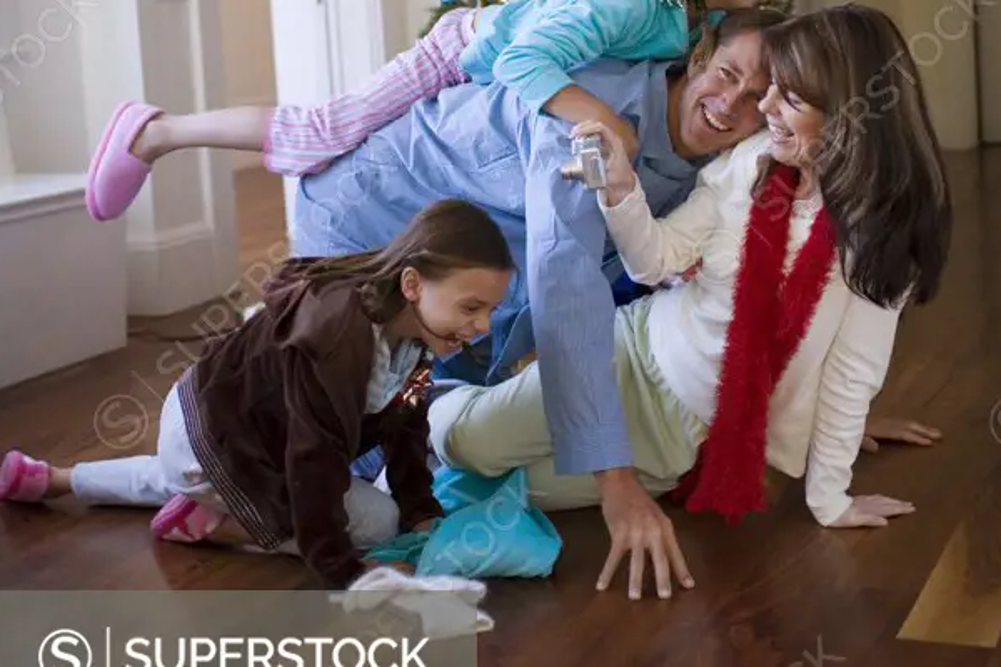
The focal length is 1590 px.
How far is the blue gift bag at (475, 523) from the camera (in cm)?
221.3
